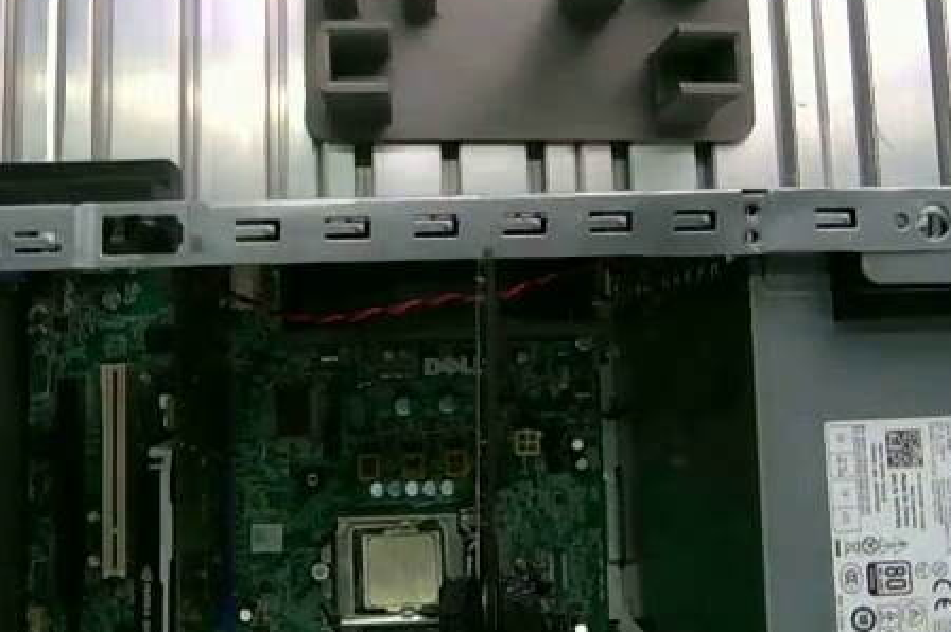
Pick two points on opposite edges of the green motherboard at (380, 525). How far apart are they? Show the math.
Actual size: about 24.2 cm
Edge pixels: (30, 525), (606, 525)
Apparent size = 606 - 30 = 576 px
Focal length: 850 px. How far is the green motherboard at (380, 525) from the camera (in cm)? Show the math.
Depth = focal length * actual size / apparent size = 850 * 24.2 / 576 = 35.7 cm
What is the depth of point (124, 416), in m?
0.341
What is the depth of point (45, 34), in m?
0.379
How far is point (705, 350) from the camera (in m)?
0.262
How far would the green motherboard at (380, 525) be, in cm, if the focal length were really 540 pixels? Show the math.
Depth = focal length * actual size / apparent size = 540 * 24.2 / 576 = 22.7 cm
